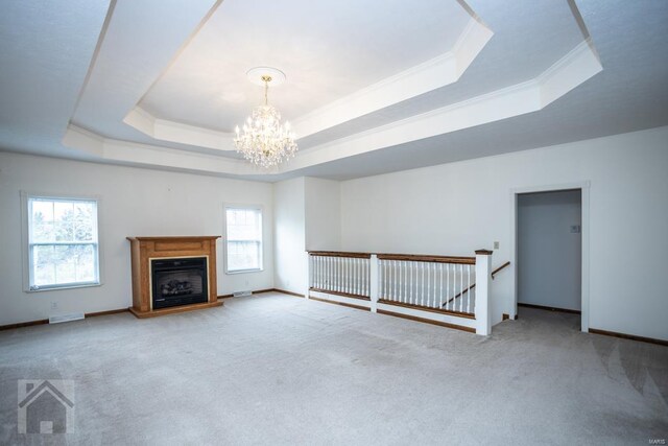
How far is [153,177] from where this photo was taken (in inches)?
256

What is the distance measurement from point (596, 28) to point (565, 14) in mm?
404

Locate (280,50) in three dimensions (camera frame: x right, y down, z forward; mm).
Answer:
(-539, -1726, 3266)

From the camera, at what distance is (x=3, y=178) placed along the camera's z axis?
16.6 ft

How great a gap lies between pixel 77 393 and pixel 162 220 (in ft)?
13.3

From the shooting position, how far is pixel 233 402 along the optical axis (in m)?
2.86

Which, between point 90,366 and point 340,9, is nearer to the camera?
point 340,9

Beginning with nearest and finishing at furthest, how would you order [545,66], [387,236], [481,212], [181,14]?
[181,14], [545,66], [481,212], [387,236]

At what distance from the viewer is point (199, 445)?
2.29 metres

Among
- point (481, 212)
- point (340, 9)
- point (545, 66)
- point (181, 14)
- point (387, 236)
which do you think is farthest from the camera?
point (387, 236)

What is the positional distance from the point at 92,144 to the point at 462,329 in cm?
638

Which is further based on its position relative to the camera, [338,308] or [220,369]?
[338,308]

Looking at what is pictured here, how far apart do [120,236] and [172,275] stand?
3.88 feet

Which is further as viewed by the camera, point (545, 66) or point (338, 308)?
point (338, 308)

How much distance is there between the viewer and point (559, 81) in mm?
3199

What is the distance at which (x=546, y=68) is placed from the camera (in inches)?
129

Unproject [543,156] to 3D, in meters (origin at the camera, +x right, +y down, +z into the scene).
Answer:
(3.28, -1.05, 5.11)

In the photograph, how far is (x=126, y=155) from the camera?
223 inches

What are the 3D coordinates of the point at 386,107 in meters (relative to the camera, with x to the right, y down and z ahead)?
(0.67, -1.47, 4.12)

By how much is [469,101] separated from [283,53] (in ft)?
7.55

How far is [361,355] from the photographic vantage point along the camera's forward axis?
12.7 ft

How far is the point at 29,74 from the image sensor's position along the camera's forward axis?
2721mm

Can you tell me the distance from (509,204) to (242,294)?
5.83 metres
